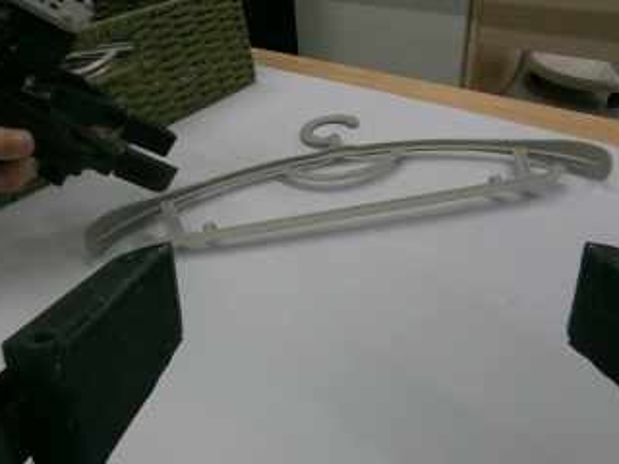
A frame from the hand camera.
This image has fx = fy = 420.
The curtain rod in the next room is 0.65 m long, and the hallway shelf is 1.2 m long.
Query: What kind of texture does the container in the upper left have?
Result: It has a woven, wicker-like texture.
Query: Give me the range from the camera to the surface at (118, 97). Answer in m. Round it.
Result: The surface at (118, 97) appears at a camera distance of 0.45 m.
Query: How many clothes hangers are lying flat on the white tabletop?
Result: There is one clothes hanger on the tabletop.
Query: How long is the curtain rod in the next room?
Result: 0.65 m
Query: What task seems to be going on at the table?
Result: Grippers seem to be getting ready to pick up or handle a clothes hanger.
